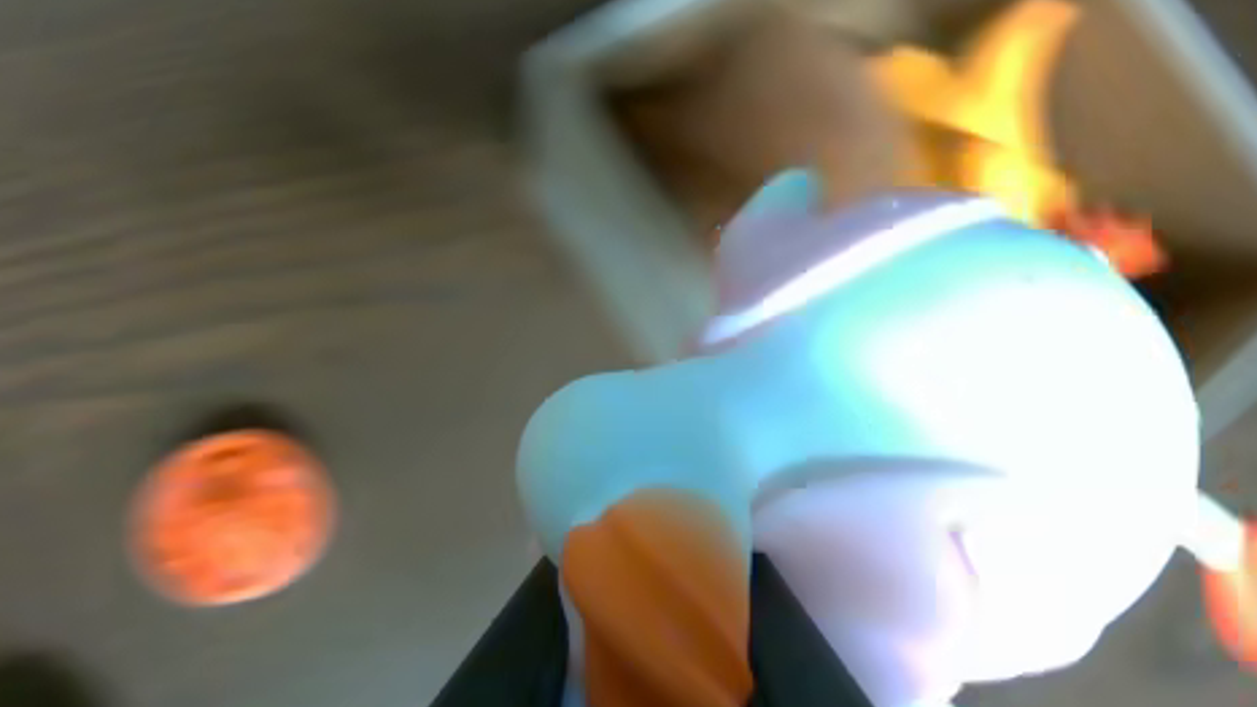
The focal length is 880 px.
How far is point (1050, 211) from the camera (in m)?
0.316
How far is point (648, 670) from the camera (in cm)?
6.8
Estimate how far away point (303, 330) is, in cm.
31.0
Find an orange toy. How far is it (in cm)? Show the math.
Position in the image: (236, 500)
Endpoints: (218, 436), (245, 601)
Apparent size = √((245 - 218)² + (601 - 436)²) = 167 px
Actual size ≈ 5.2 cm
Depth = focal length · actual size / apparent size = 880 · 5.2 / 167 = 27.4 cm
